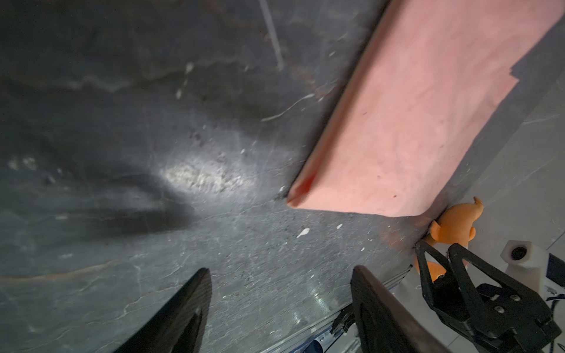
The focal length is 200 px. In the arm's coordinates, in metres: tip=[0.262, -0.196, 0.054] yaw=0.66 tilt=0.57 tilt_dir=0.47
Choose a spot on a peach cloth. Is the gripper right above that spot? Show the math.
Peach cloth: pixel (430, 82)
Where the gripper would land: (243, 222)
Offset right in the image ~ 0.122 m
Offset up in the image ~ 0.070 m
Image right, in the arm's axes = (cos(yaw), sin(yaw)) = (cos(0.66), sin(0.66)) = (0.790, 0.613)
Image up, in the arm's axes = (-sin(yaw), cos(yaw)) = (-0.613, 0.790)
Move = offset right * image right + offset up * image up = 0.122 * (0.790, 0.613) + 0.070 * (-0.613, 0.790) = (0.053, 0.130) m
New position = tip + move = (0.262, -0.196) + (0.053, 0.130) = (0.315, -0.066) m
Distance to move = sqrt(0.053**2 + 0.130**2) = 0.140 m
Lined up (within 0.02 m)? 0.140 >= 0.02, so no
